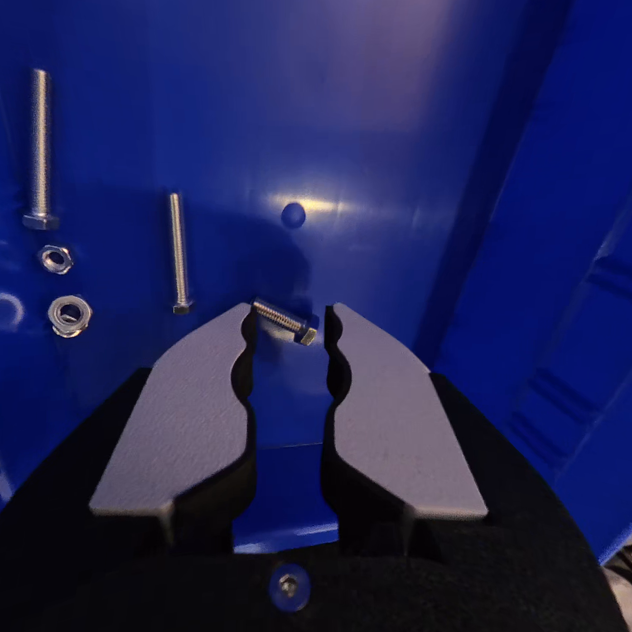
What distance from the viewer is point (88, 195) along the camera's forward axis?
12.0 cm

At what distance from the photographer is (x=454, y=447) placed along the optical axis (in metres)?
0.075

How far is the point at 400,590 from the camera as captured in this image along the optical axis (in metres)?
0.048

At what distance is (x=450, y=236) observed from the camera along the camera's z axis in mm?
171

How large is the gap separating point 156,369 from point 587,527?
0.528 feet

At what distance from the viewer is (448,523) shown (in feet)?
0.202

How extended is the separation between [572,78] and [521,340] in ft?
0.316

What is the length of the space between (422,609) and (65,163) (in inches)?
5.69

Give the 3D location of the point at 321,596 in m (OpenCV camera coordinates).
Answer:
(0.001, 0.038, 0.047)

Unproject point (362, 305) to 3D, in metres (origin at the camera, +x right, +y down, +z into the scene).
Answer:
(0.021, -0.004, 0.174)

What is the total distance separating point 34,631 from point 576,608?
0.072 metres

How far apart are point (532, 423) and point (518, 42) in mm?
144

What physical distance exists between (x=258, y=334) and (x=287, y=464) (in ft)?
0.261

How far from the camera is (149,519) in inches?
2.28

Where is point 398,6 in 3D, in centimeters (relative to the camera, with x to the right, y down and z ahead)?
(2.6, -9.9, 12.4)

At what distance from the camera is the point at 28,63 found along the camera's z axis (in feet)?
0.332

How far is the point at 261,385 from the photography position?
0.179 m

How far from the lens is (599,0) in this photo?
0.131 meters
